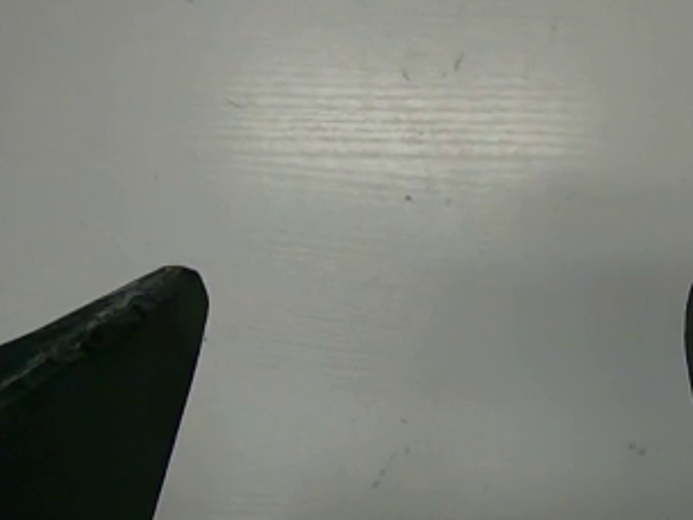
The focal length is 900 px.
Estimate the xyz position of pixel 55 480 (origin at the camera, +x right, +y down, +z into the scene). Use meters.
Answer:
(-0.033, 0.025, 0.109)

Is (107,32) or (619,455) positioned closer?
(619,455)

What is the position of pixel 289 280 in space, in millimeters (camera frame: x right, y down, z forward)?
(-28, 10, 466)

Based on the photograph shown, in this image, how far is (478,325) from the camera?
0.447 m

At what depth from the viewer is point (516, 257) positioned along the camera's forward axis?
440 mm

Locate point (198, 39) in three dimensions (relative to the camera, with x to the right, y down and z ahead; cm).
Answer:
(-7.5, -11.3, 46.5)

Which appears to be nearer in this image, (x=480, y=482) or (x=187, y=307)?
(x=187, y=307)

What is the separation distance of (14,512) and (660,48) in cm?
38.7

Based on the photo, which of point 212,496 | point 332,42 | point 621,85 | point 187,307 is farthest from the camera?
point 212,496

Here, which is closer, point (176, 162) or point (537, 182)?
point (537, 182)

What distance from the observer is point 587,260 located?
432 millimetres

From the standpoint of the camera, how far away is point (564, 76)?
16.77 inches

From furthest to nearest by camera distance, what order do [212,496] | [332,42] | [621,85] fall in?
[212,496], [332,42], [621,85]

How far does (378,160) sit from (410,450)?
148 mm

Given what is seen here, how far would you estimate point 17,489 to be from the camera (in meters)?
0.101

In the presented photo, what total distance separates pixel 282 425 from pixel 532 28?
0.782ft

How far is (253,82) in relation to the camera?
461 millimetres

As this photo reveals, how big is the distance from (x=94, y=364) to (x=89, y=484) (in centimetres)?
1.5

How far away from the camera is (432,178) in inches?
17.53

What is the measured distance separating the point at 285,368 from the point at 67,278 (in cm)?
12.5

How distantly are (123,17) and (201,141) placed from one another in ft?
0.251

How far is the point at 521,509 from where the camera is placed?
452 millimetres

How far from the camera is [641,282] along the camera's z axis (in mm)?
427
